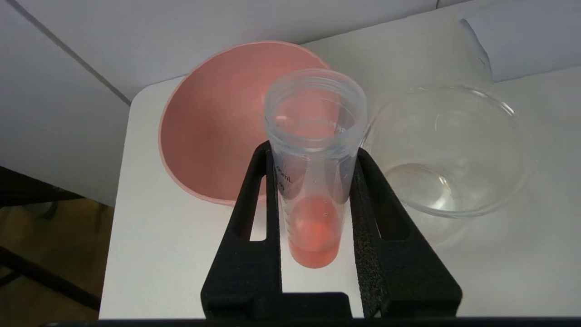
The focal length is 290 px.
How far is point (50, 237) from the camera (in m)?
1.227
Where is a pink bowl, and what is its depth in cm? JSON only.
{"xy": [212, 134], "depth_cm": 29.0}
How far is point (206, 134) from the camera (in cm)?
28.5
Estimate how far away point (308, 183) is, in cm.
10.7
